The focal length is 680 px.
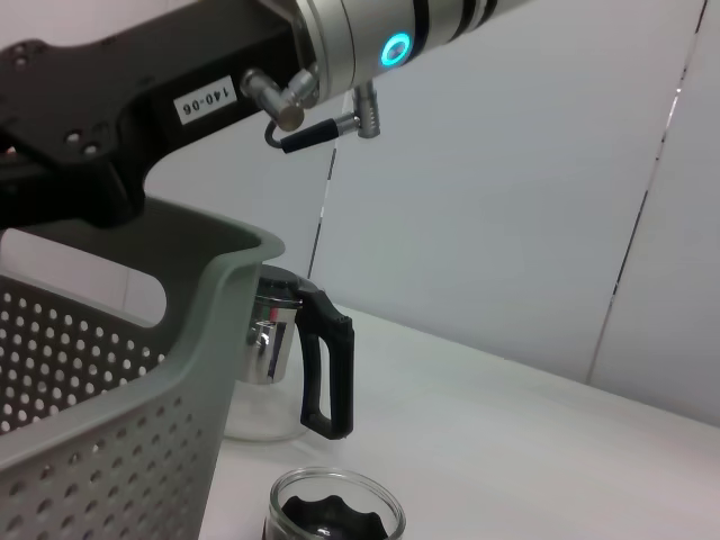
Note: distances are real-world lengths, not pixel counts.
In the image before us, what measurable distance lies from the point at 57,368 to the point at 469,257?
23.34 inches

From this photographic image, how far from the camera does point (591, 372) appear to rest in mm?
839

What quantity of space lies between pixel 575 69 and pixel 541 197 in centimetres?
14.8

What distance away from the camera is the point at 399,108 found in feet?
2.81

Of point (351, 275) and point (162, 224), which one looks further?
point (351, 275)

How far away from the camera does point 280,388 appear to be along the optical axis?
537mm

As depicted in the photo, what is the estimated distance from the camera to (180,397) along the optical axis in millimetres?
239

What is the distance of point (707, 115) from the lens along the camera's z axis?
0.75 meters

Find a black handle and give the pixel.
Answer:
[342,377]

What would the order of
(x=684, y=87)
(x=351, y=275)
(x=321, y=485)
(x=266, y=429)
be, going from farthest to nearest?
(x=351, y=275) > (x=684, y=87) > (x=266, y=429) > (x=321, y=485)

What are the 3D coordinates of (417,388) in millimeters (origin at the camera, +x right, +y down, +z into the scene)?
(66, 116, 693)

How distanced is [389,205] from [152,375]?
683 millimetres

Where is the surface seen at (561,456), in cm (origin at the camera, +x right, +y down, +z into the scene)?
(18.5, 16.1, 61.2)

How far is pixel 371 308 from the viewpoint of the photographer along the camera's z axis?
91.9 centimetres

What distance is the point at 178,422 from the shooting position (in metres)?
0.24

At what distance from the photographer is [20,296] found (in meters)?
0.36

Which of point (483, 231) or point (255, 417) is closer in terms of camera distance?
point (255, 417)

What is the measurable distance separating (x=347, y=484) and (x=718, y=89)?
0.60m
